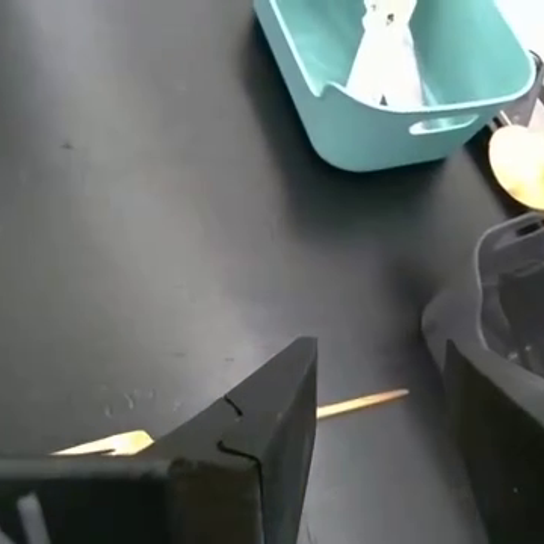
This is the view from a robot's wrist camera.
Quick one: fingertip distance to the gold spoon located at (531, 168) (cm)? 19.1 centimetres.
